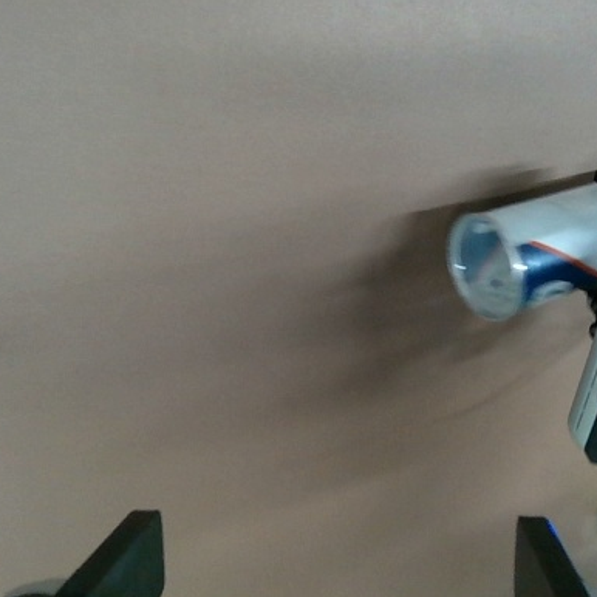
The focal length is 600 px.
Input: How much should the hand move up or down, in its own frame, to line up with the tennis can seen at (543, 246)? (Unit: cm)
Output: 9.1 cm up
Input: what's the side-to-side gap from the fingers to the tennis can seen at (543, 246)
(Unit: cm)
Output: 11.6 cm right
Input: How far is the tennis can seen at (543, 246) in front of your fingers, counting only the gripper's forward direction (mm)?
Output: 227 mm
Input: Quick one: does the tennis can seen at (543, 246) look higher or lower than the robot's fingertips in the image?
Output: higher
